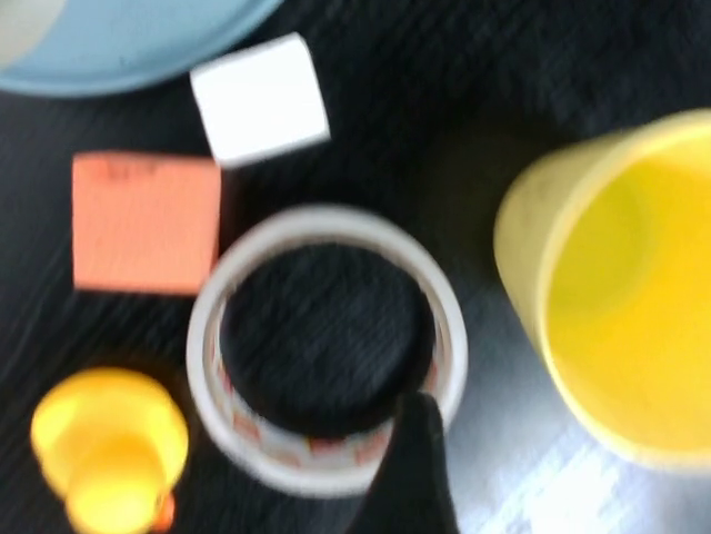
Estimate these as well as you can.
Between the surface at (299, 334) and the surface at (643, 67), how far is it? Roughly is fine.
Somewhere around 0.15 meters.
Measure the straight-line distance from the surface at (89, 165) to the surface at (494, 401). Roughly is fine.
About 0.15 meters apart.
How far is the surface at (643, 67) from where the picture was taken? Roughly is fine.
About 0.23 meters from the camera.
Find the distance between the surface at (480, 319) and the camera. Roughly is fine.
Roughly 0.24 meters.
In the actual world, the surface at (676, 41) is how far from the surface at (480, 319)? Roughly is fine.
I'd say 0.11 meters.
From the viewpoint of this shot, is the surface at (669, 210) under 0.1 meters away? Return a boolean.
False
What's the camera's distance to the surface at (676, 41)? Roughly is fine.
Depth: 0.23 meters.
How much more distant than the surface at (89, 165) is the surface at (299, 334)? Roughly is fine.
It's 0.03 meters farther away.
